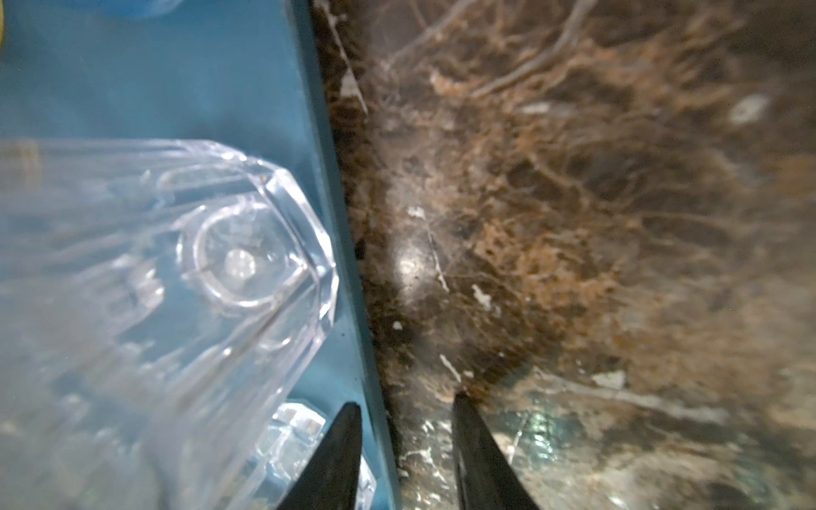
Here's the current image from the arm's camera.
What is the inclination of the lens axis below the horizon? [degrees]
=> 57
